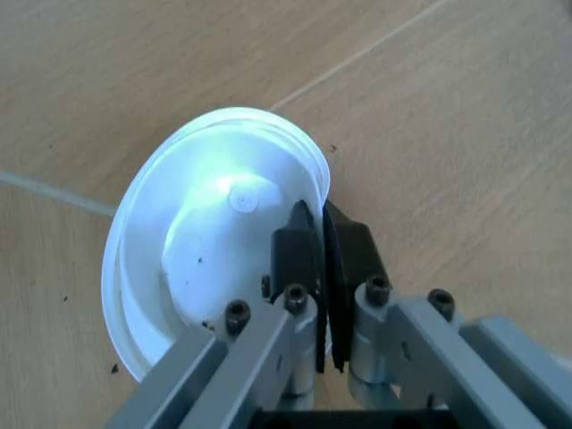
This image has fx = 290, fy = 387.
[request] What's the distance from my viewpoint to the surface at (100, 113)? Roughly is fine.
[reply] 0.16 meters
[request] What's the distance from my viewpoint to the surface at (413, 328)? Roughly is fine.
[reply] 0.07 meters
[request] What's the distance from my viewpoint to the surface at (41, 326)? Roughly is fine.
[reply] 0.13 meters
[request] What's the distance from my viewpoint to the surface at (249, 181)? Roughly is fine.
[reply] 0.14 meters
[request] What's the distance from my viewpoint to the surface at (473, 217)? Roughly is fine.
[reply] 0.14 meters
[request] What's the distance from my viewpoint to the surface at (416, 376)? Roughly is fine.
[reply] 0.07 meters
